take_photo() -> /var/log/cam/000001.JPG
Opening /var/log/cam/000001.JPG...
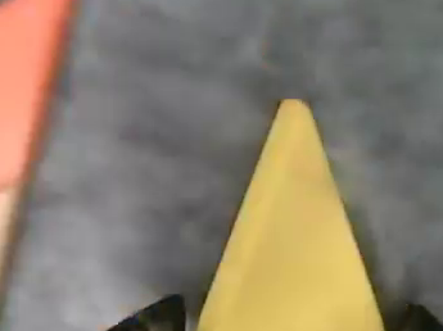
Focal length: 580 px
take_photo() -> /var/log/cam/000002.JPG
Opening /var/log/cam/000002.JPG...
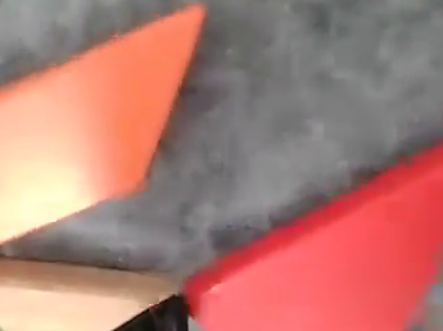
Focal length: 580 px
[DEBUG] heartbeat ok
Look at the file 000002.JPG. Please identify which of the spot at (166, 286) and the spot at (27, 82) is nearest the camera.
the spot at (27, 82)
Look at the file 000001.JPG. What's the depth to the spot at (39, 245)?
Its depth is about 117 millimeters.
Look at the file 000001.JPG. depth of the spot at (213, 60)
Somewhere near 101 millimeters.
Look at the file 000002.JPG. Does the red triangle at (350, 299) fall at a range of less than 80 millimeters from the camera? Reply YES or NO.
NO
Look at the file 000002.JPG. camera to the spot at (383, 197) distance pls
Approximately 108 millimeters.
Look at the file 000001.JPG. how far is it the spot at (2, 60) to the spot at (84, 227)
35 millimeters or so.
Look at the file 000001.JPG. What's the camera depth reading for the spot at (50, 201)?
Its depth is about 113 millimeters.
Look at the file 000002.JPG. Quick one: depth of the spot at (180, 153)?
The spot at (180, 153) sits about 114 millimeters away.
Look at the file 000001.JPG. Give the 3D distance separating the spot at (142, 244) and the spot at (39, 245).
Somewhere around 21 millimeters.
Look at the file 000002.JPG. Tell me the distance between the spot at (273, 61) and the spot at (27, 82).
Close to 43 millimeters.
